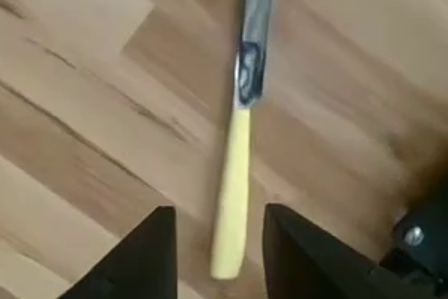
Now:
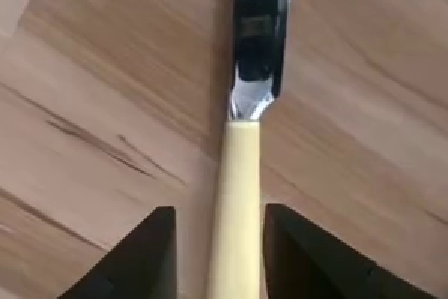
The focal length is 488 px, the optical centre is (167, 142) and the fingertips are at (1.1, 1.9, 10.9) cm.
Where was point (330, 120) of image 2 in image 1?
[288, 110]
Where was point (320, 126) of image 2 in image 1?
[283, 115]
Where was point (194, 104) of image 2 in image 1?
[214, 99]
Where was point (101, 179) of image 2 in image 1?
[157, 142]
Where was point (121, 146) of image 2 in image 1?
[171, 122]
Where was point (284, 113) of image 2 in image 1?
[263, 105]
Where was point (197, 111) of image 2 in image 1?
[215, 103]
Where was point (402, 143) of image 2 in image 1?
[328, 126]
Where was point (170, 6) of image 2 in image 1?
[205, 46]
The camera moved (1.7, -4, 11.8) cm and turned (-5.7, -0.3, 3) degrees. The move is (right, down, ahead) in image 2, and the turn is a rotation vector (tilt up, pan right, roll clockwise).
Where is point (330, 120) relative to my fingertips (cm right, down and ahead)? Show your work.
In image 1: (288, 110)
Lens distortion: small
Without the rotation = (288, 110) rotated by (5.7, 0.3, -3) degrees = (289, 54)
Shift in y = 54 - 120 = -66 px
Pixels from centre = 54 - 142 = -88 px
Depth = (focal length · move down - pixels from centre · move ahead) / shift = (488 · (-4) - (-88) · 11.8) / (-66) = (-1952 - (-1038.4)) / (-66) = -913.6 / (-66) = 13.8 cm
Right of the camera = (x - centre x) · depth / focal length = (330 - 167) · 13.8 / 488 = 4.6 cm
Down from the camera = (y - centre y) · depth / focal length = (120 - 142) · 13.8 / 488 = -0.6 cm
From the fingertips = (right, down, depth) - fingertips = (4.6, -0.6, 13.8) - (1.1, 1.9, 10.9) = (3.5, -2.5, 2.9) cm
Between the fingers? no
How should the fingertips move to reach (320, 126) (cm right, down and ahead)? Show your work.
In image 1: (283, 115)
Lens distortion: small
Without the rotation = (283, 115) rotated by (5.7, 0.3, -3) degrees = (284, 60)
Shift in y = 60 - 126 = -66 px
Pixels from centre = 60 - 142 = -82 px
Depth = (focal length · move down - pixels from centre · move ahead) / shift = (488 · (-4) - (-82) · 11.8) / (-66) = (-1952 - (-967.6)) / (-66) = -984.4 / (-66) = 14.9 cm
Right of the camera = (x - centre x) · depth / focal length = (320 - 167) · 14.9 / 488 = 4.7 cm
Down from the camera = (y - centre y) · depth / focal length = (126 - 142) · 14.9 / 488 = -0.5 cm
From the fingertips = (right, down, depth) - fingertips = (4.7, -0.5, 14.9) - (1.1, 1.9, 10.9) = (3.6, -2.4, 4.0) cm
Between the fingers? no
